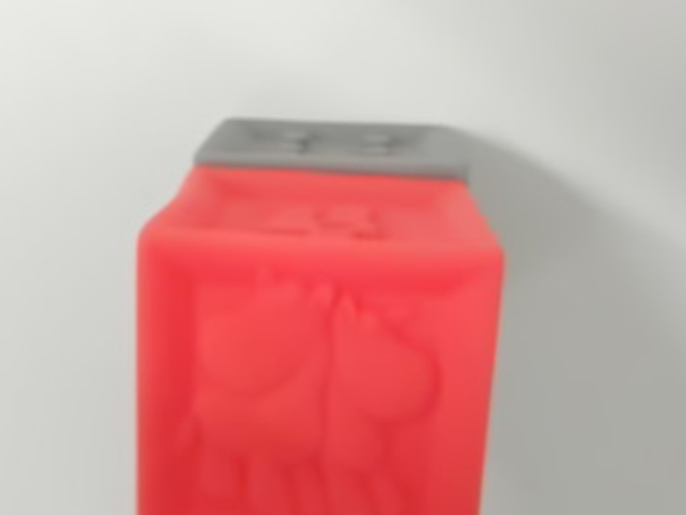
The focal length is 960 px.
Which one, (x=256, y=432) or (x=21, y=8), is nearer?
(x=256, y=432)

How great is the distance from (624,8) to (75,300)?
6.31 inches

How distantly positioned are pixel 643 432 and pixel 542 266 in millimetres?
57

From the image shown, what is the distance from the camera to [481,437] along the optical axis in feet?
0.487

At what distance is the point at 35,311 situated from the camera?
9.94 inches

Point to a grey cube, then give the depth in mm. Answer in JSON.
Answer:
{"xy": [334, 142], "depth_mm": 226}

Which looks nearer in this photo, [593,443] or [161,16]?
[161,16]

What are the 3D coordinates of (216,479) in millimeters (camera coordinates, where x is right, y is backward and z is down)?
(-20, -150, 36)

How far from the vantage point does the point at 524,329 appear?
0.253m

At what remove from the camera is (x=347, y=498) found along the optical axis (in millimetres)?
151

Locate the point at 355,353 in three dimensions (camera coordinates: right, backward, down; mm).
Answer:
(2, -145, 15)

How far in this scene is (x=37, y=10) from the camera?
0.233 meters

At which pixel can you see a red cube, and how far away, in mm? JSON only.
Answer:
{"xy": [315, 386], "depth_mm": 147}

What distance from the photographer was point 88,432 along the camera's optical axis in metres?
0.261

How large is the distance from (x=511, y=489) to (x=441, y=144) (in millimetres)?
102

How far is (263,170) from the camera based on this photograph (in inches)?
7.39

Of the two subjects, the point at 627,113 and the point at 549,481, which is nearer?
the point at 627,113

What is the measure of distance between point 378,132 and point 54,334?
0.104 m

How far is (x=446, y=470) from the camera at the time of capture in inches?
5.90
